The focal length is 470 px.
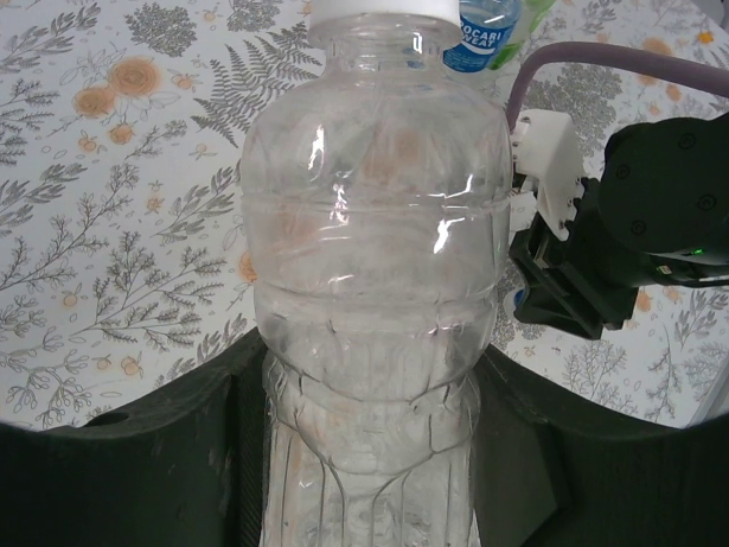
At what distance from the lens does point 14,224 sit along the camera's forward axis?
350 millimetres

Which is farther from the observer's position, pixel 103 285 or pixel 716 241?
pixel 103 285

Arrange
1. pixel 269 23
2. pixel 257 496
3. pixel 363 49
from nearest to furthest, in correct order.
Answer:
1. pixel 363 49
2. pixel 257 496
3. pixel 269 23

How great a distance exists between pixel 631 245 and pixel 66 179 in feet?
1.307

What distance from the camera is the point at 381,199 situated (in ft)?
0.295

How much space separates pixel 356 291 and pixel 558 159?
0.744ft

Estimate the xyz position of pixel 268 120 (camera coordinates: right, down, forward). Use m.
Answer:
(-0.020, -0.032, 0.098)

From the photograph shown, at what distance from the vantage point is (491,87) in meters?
0.490

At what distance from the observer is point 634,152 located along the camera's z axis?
0.206m

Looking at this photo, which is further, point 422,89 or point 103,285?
point 103,285

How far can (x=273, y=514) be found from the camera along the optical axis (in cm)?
11.2

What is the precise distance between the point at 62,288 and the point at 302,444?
32.3 cm

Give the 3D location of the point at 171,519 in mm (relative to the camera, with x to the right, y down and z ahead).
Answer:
(-29, 37, 69)

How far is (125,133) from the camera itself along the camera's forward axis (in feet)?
1.280

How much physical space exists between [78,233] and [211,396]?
33.9cm

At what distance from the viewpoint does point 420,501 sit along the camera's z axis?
0.100 metres

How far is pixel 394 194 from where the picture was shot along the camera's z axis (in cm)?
9.0

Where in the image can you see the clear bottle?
(373, 226)
